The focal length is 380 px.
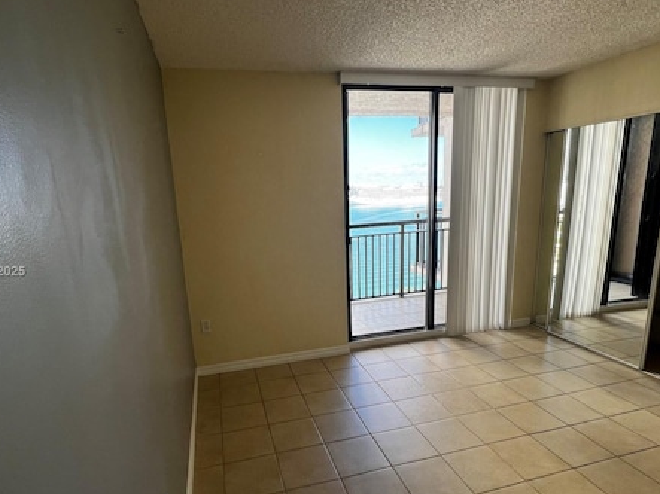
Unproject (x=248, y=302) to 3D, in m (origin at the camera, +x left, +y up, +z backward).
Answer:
(0.68, -0.47, -3.06)

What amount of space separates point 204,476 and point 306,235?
6.08 ft

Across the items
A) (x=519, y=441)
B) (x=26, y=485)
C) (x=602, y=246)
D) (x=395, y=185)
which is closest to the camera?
(x=26, y=485)

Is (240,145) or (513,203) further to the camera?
(513,203)

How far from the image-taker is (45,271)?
1.97 feet

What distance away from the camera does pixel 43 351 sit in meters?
0.57

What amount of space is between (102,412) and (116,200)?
25.0 inches

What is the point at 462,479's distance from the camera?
189 centimetres

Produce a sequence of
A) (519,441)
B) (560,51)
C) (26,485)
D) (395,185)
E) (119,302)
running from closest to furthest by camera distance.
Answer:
(26,485), (119,302), (519,441), (560,51), (395,185)

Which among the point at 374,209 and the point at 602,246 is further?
the point at 374,209

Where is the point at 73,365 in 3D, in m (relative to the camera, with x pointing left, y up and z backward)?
(0.48, -0.22, -0.67)

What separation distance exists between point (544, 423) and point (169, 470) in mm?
2177

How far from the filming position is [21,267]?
526 millimetres

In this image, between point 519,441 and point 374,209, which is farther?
point 374,209

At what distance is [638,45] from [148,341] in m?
3.58

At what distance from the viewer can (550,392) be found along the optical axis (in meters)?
2.71

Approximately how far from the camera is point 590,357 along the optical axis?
3230 millimetres

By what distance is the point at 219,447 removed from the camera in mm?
2135

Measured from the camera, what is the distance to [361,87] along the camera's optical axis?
3125 mm

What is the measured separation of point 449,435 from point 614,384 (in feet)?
4.82

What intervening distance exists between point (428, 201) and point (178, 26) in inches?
93.5

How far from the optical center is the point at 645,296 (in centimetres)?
301

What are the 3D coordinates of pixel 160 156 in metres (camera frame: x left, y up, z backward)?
(1.01, 0.52, -2.22)
